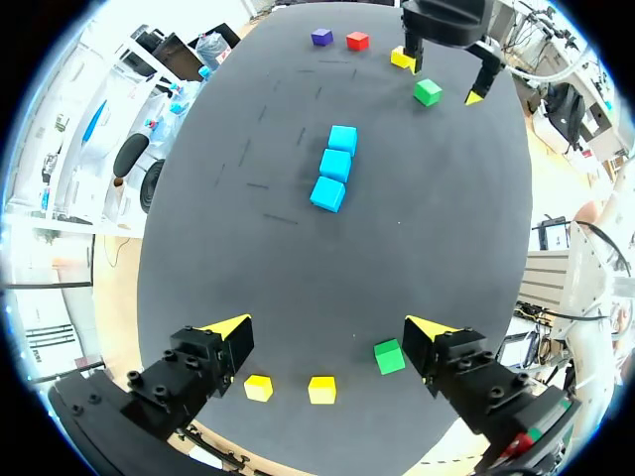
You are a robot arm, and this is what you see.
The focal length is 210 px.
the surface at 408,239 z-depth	242 millimetres
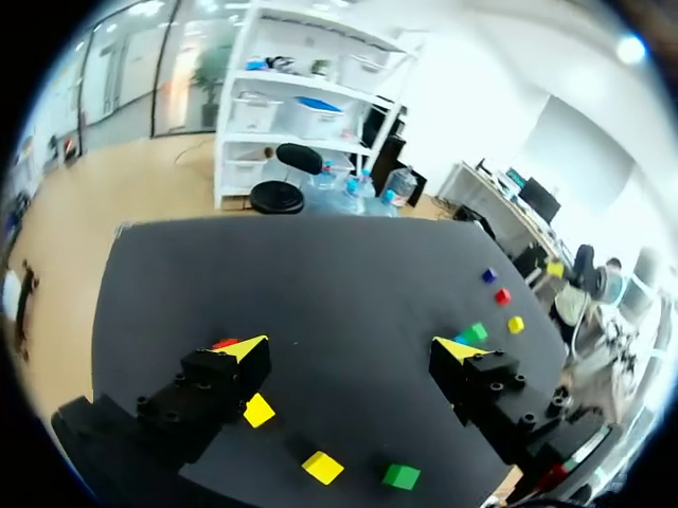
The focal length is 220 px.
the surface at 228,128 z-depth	1072 millimetres
